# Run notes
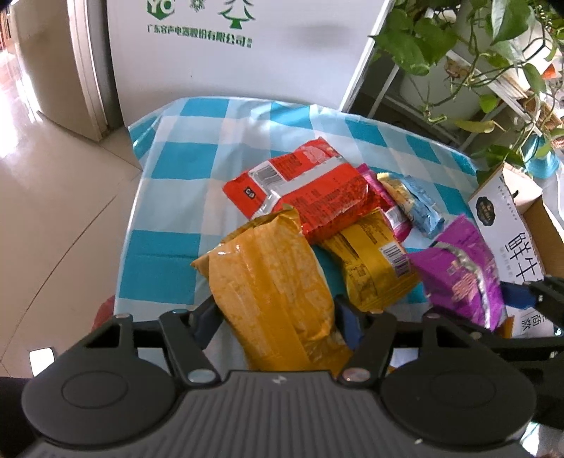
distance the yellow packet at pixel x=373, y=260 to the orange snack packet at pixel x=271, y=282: 90 mm
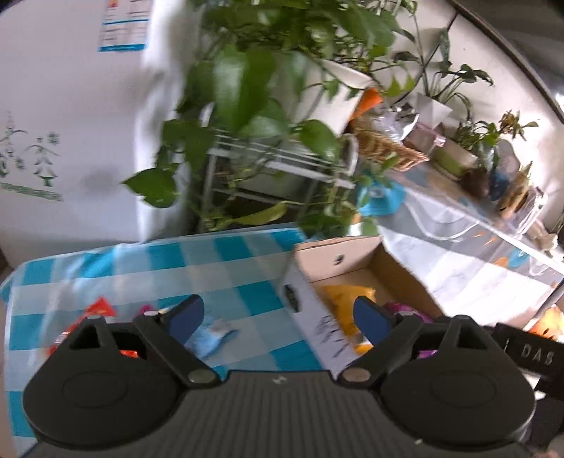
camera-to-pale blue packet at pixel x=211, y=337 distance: 264 mm
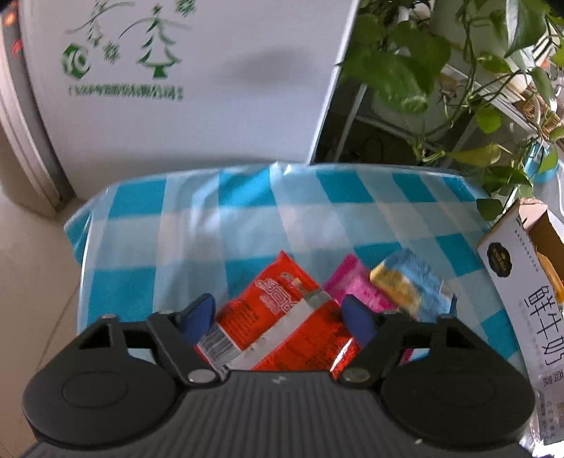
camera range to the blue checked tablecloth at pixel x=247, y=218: 229 mm
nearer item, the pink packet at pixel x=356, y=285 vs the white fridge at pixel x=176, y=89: the pink packet
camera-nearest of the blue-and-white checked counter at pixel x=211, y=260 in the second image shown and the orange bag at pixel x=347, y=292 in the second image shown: the orange bag
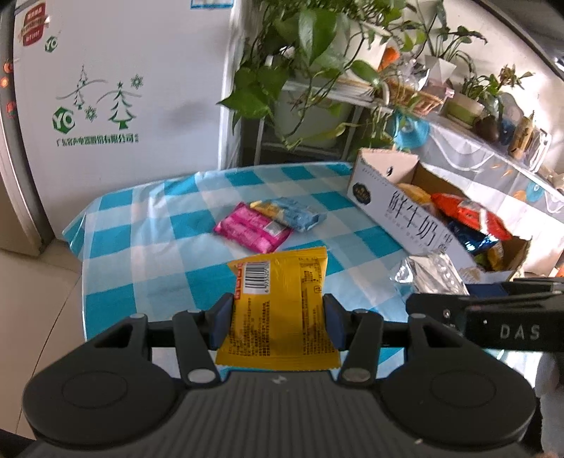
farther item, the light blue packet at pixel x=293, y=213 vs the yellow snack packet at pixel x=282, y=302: the light blue packet
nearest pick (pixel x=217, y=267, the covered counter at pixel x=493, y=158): pixel x=217, y=267
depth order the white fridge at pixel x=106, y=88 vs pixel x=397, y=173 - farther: pixel x=397, y=173
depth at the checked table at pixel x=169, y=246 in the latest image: 283 mm
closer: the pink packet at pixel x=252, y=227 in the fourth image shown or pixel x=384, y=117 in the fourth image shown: the pink packet at pixel x=252, y=227 in the fourth image shown
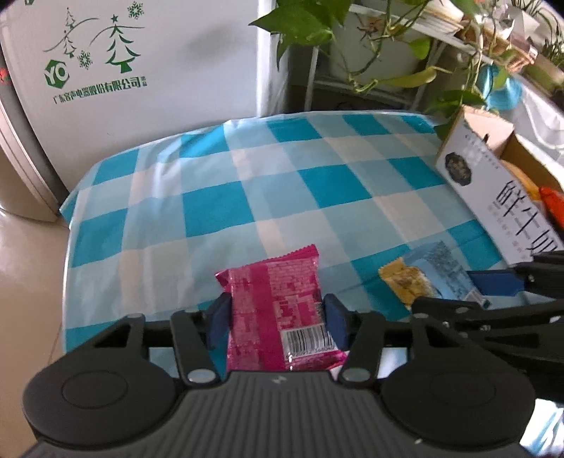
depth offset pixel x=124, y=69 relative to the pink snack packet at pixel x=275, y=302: 108 mm
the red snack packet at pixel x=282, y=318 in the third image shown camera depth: 137 mm
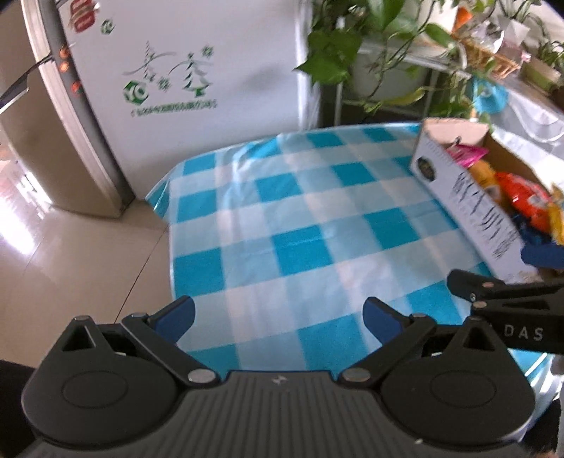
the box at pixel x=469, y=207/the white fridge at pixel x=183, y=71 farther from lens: the white fridge
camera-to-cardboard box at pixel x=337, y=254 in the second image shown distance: 378 mm
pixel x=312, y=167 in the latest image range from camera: 376 mm
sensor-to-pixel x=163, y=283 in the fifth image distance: 171 mm
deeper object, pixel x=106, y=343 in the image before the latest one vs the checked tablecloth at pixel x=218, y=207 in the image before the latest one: the checked tablecloth at pixel x=218, y=207 in the image before the latest one
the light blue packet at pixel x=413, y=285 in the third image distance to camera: 179 mm
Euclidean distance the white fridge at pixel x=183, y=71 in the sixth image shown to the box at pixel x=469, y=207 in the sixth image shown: 492 mm
